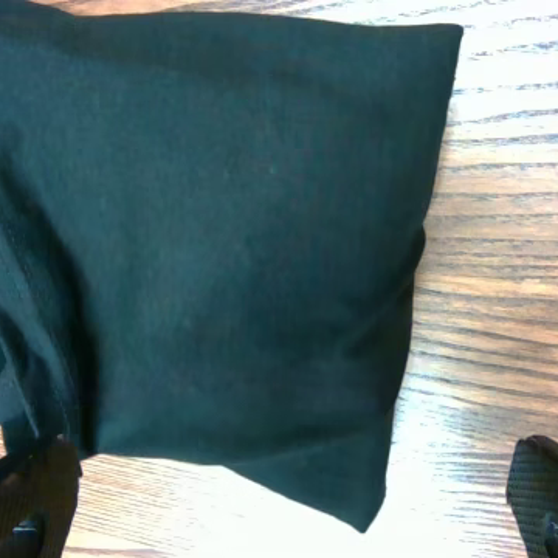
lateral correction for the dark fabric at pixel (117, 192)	left
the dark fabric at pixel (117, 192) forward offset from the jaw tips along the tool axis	11 cm
